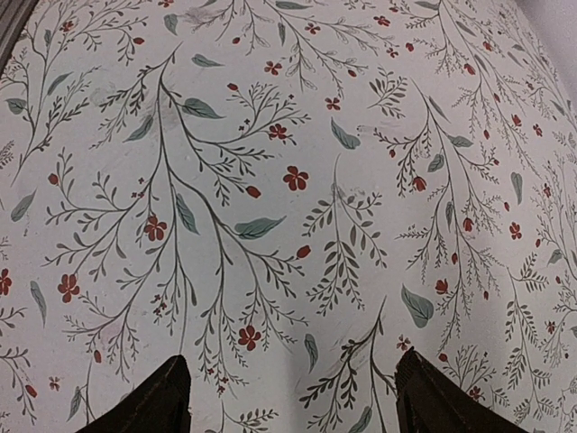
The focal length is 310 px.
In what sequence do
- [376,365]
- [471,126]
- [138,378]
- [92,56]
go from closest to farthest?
[138,378] < [376,365] < [92,56] < [471,126]

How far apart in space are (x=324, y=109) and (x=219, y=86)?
0.08 metres

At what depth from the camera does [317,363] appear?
0.17 meters

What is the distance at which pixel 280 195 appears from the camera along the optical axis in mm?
196

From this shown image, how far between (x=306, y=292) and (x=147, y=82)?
190 millimetres

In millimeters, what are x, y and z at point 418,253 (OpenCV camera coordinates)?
(90, 27, 202)

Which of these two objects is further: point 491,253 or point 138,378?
point 491,253

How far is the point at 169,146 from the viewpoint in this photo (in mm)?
193

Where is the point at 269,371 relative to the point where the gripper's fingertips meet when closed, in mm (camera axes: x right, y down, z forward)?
(-14, 42, 76)

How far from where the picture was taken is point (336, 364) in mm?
176

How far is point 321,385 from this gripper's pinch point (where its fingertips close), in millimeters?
97

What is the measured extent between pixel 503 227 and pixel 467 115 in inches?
4.18

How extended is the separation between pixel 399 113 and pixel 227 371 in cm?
22.4

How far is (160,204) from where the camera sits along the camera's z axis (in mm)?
183

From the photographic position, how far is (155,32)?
0.21 metres

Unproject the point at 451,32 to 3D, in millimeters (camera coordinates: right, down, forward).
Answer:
(182, -206, 272)

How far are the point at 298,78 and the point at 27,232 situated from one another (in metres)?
0.23

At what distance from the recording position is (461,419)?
52 millimetres

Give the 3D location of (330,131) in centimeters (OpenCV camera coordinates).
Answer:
(2.9, -5.9, 21.3)

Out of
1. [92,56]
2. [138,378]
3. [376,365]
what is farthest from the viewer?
[92,56]

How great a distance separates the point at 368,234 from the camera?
19.9cm

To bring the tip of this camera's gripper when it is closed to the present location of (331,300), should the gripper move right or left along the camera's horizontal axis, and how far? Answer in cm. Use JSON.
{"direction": "right", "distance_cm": 2.5}

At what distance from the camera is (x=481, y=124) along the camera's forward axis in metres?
0.24

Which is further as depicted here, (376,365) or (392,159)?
(392,159)

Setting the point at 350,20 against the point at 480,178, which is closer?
the point at 480,178

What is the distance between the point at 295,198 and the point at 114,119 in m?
0.14

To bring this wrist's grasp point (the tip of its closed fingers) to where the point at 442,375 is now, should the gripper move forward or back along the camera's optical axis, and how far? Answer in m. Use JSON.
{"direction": "back", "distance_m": 0.022}
